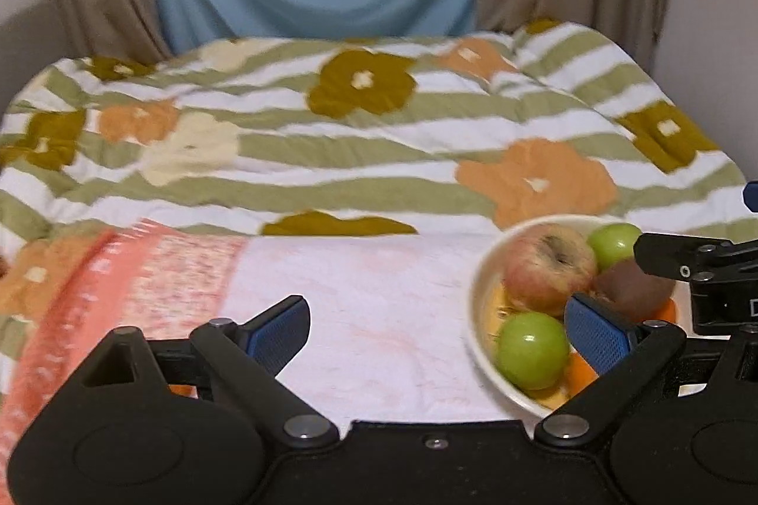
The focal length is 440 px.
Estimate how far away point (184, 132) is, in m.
0.86
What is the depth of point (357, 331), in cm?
33.0
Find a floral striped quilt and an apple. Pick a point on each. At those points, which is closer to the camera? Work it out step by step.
Floral striped quilt: at (481, 133), depth ≈ 83.8 cm
Apple: at (550, 260), depth ≈ 29.9 cm
Comparison: 29.9 < 83.8
Closer to the camera: apple
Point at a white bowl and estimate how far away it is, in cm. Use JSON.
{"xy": [488, 274], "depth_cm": 34.6}
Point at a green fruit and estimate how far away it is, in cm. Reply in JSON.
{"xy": [533, 351], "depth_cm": 26.2}
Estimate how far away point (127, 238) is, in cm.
39.5
